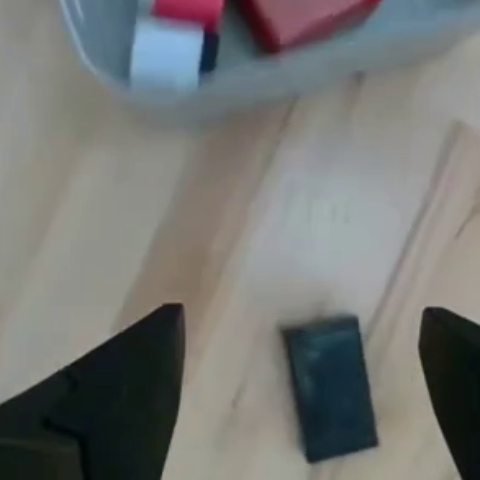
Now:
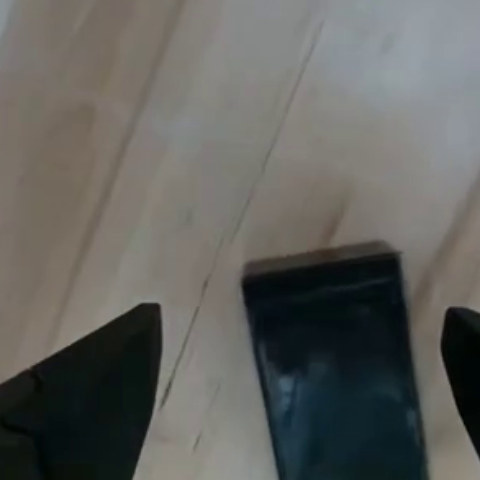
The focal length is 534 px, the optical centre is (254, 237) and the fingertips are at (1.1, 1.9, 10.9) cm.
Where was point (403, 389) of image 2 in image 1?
[363, 382]
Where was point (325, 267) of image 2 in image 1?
[320, 324]
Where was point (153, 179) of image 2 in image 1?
[234, 284]
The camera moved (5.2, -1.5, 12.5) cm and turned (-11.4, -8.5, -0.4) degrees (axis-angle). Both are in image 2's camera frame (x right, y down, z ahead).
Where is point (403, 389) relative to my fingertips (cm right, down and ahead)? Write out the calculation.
Same point in image 1: (363, 382)
Lens distortion: small
Corrected for the turn = (363, 382) rotated by (11.4, 8.5, 0.4) degrees = (443, 277)
Parallax in y = 277 - 389 = -112 px
Pixels from centre = 277 - 237 = 40 px
Depth = (focal length * move down - pixels from centre * move ahead) / parallax = (534 * (-1.5) - 40 * 12.5) / (-112) = (-801 - 500) / (-112) = -1301 / (-112) = 11.6 cm
Right of the camera = (x - centre x) * depth / focal length = (403 - 254) * 11.6 / 534 = 3.2 cm
Down from the camera = (y - centre y) * depth / focal length = (389 - 237) * 11.6 / 534 = 3.3 cm
From the fingertips = (right, down, depth) - fingertips = (3.2, 3.3, 11.6) - (1.1, 1.9, 10.9) = (2.1, 1.4, 0.7) cm
Between the fingers? maybe
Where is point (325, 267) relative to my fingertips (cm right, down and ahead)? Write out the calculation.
Same point in image 1: (320, 324)
Lens distortion: small
Corrected for the turn = (320, 324) rotated by (11.4, 8.5, 0.4) degrees = (401, 219)
Parallax in x = 401 - 325 = 76 px
Pixels from centre = 401 - 254 = 147 px
Depth = (focal length * move right - pixels from centre * move ahead) / parallax = (534 * 5.2 - 147 * 12.5) / 76 = (2776.8 - 1837.5) / 76 = 939.3 / 76 = 12.4 cm
Right of the camera = (x - centre x) * depth / focal length = (325 - 254) * 12.4 / 534 = 1.6 cm
Down from the camera = (y - centre y) * depth / focal length = (267 - 237) * 12.4 / 534 = 0.7 cm
From the fingertips = (right, down, depth) - fingertips = (1.6, 0.7, 12.4) - (1.1, 1.9, 10.9) = (0.5, -1.2, 1.5) cm
Between the fingers? no
